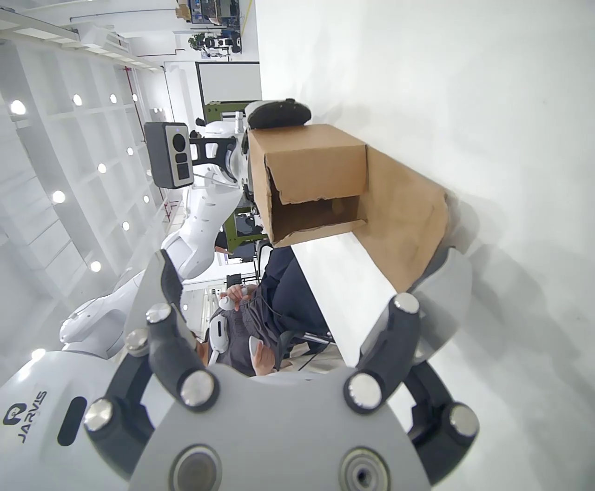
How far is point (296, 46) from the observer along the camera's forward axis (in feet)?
0.872

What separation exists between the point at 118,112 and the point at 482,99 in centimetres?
741.4

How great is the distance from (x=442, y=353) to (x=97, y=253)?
235.59 inches

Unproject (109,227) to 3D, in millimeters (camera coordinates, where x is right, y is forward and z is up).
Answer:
(-4069, 4774, 77)

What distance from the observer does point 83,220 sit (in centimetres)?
415.1

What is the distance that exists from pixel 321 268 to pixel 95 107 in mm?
6716

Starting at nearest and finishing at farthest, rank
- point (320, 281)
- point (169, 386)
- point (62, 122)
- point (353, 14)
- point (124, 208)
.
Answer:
point (169, 386) < point (353, 14) < point (320, 281) < point (62, 122) < point (124, 208)

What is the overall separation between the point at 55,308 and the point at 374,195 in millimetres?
5452

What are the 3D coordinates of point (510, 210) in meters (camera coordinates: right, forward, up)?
(0.081, 0.075, 0.007)

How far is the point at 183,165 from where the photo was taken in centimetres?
24.9

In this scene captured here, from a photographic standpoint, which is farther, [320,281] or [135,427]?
[320,281]

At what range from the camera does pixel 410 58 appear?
0.357 feet

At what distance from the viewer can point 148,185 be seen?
245.70 inches

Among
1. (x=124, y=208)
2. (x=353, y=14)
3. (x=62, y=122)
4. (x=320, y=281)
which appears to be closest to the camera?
(x=353, y=14)

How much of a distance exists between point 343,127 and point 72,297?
5601 millimetres

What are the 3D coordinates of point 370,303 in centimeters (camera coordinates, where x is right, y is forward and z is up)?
(7.1, 19.5, -6.5)

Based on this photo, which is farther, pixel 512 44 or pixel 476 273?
pixel 476 273

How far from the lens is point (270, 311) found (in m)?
0.855

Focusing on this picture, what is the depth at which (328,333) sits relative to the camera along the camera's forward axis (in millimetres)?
845

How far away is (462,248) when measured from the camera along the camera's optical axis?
98mm

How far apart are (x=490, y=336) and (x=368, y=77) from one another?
0.542ft

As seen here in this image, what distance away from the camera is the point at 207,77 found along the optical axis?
4.479 feet

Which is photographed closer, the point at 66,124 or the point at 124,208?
the point at 66,124
